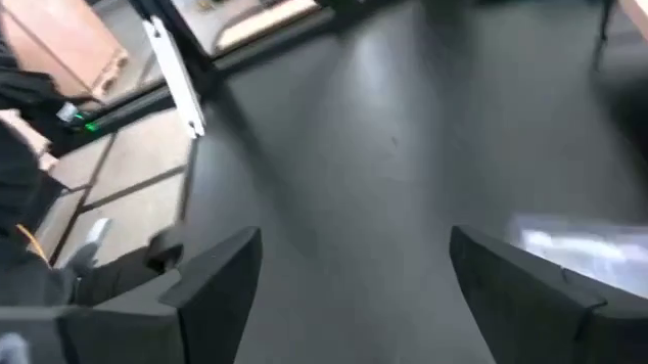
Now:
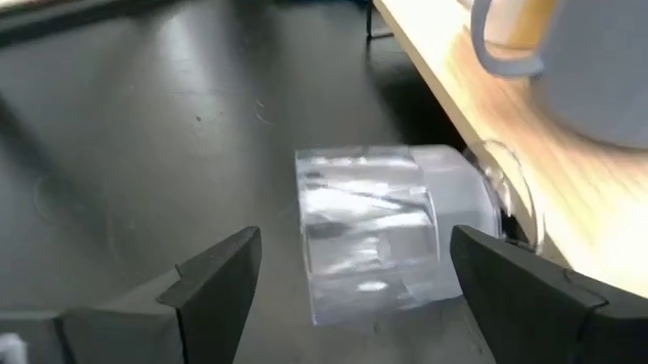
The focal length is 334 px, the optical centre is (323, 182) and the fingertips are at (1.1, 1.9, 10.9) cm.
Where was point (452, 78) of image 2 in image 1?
out of view
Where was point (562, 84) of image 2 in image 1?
out of view
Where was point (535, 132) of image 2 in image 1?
out of view
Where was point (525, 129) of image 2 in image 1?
out of view
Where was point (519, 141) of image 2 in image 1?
out of view
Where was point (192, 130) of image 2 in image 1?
[380, 153]
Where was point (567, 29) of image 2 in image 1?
out of view
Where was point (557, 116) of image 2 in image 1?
out of view
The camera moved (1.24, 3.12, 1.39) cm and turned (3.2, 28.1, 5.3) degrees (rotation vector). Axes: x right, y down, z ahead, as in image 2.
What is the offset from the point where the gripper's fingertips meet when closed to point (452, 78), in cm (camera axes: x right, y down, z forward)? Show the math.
Same point in image 1: out of view, so can't triangulate
Depth by eye: about 19.9 cm
Right of the camera = (x - centre x) * depth / focal length = (452 - 323) * 19.9 / 334 = 7.7 cm
Down from the camera = (y - centre y) * depth / focal length = (78 - 182) * 19.9 / 334 = -6.2 cm
From the fingertips = (right, down, depth) - fingertips = (7.7, -6.2, 19.9) - (1.1, 1.9, 10.9) = (6.6, -8.1, 9.0) cm
Between the fingers? no
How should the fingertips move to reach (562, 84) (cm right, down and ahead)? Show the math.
Same point in image 1: out of view, so can't triangulate
Depth by eye: about 14.9 cm
Right of the camera = (x - centre x) * depth / focal length = (562 - 323) * 14.9 / 334 = 10.7 cm
Down from the camera = (y - centre y) * depth / focal length = (84 - 182) * 14.9 / 334 = -4.4 cm
From the fingertips = (right, down, depth) - fingertips = (10.7, -4.4, 14.9) - (1.1, 1.9, 10.9) = (9.6, -6.3, 4.0) cm
Between the fingers? no
